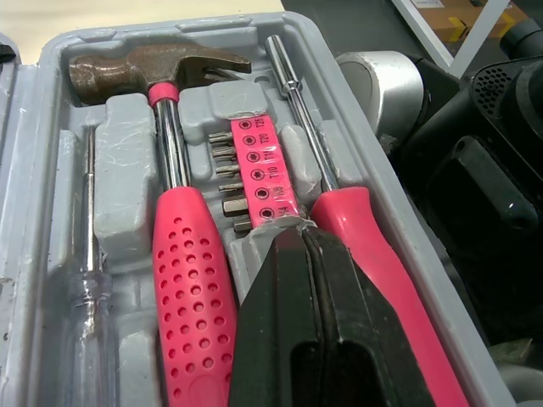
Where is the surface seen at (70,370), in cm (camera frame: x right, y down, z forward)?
(-5.4, 4.4, 8.9)

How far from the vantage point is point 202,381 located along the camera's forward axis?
0.271 ft

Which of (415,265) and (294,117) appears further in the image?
(294,117)

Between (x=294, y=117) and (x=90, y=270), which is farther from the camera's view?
(x=294, y=117)

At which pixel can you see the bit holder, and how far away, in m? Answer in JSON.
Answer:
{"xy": [255, 165], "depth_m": 0.117}

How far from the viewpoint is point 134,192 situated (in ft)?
0.36

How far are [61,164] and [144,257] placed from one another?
0.04 metres

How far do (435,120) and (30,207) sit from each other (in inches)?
8.56

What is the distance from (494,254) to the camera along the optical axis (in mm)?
181

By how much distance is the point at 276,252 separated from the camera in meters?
0.07

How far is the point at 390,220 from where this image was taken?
0.11 metres

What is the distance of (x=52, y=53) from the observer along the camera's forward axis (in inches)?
5.35

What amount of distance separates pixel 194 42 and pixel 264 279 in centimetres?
12.2

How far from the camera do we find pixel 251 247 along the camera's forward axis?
100 millimetres

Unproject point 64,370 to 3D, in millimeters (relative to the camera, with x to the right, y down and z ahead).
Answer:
(-55, 44, 87)

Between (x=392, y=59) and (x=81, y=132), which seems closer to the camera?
(x=81, y=132)

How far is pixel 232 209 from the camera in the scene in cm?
11.4

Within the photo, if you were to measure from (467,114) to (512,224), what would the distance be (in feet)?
0.21
